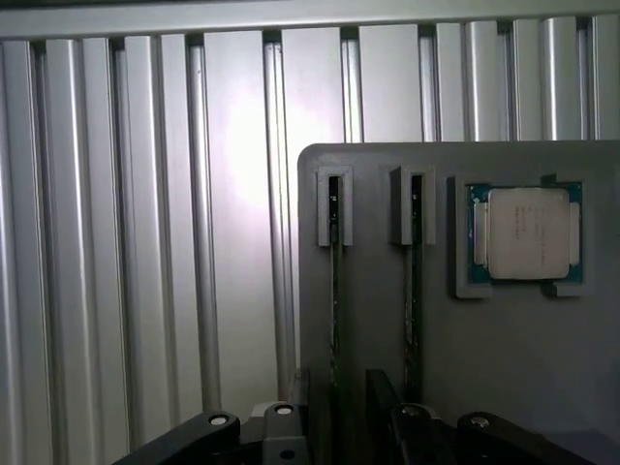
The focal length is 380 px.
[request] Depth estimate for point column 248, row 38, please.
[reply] I'd estimate 0.195 metres.
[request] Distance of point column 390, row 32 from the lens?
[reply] The camera is 0.194 metres from point column 390, row 32.
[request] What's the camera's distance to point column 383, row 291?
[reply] About 0.187 metres.
